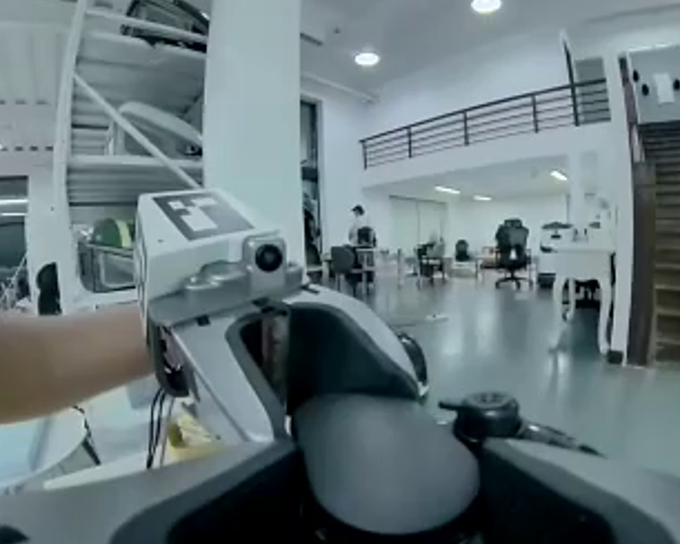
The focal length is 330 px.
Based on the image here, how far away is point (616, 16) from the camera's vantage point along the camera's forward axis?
3.920 m

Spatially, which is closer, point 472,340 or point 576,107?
point 472,340

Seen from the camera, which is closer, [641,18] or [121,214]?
[121,214]

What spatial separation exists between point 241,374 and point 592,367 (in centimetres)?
236.7

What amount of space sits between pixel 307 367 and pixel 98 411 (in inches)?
48.50

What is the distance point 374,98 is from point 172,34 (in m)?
7.768

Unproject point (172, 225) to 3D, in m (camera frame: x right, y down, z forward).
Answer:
(-0.101, -0.028, 0.194)

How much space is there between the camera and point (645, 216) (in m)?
1.512

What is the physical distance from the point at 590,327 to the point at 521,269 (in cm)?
280.8

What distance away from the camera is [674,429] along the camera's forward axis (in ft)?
3.171

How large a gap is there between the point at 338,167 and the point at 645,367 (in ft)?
22.691

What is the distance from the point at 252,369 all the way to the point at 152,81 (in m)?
1.590

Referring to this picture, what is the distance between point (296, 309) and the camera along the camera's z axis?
0.197 metres

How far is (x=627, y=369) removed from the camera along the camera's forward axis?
5.235ft

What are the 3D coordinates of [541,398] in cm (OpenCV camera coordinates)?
(105.5, 68.4, 151.7)

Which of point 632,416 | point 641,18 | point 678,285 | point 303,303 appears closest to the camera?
point 303,303

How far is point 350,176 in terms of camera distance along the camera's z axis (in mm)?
7575

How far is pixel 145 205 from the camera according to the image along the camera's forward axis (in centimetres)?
20.2

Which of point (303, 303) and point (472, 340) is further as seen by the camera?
point (472, 340)

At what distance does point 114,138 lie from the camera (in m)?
1.073

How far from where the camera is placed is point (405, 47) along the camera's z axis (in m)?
6.215

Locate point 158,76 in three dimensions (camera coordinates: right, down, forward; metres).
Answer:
(-0.764, -0.796, 1.213)

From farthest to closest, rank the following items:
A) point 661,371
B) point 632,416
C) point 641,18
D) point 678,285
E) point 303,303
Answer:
1. point 641,18
2. point 678,285
3. point 661,371
4. point 632,416
5. point 303,303
